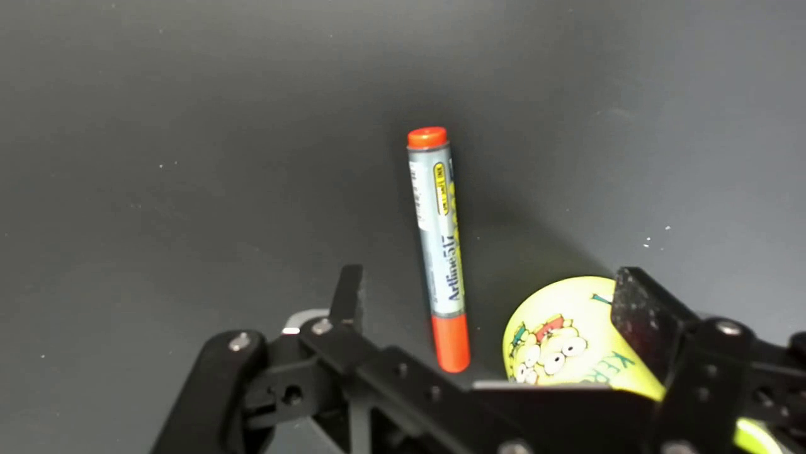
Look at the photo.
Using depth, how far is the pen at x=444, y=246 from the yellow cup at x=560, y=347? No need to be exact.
~7 cm

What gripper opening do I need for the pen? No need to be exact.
~2 cm

